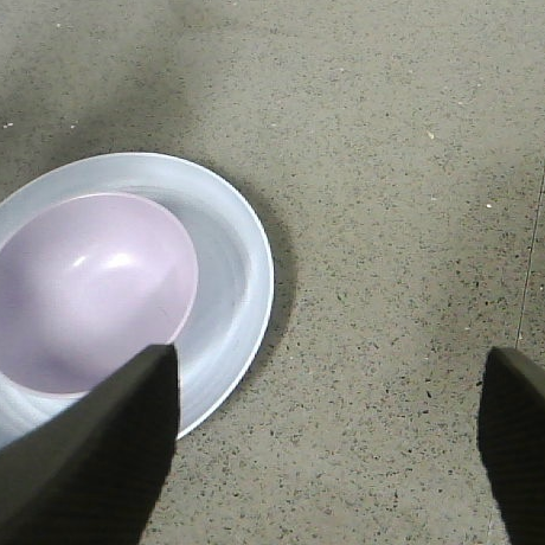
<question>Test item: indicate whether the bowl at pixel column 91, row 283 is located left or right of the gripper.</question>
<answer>left</answer>
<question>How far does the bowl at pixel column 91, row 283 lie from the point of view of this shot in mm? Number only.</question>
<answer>409</answer>
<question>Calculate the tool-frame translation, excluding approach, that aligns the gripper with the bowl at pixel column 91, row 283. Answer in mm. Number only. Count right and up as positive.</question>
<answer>[-166, -104]</answer>
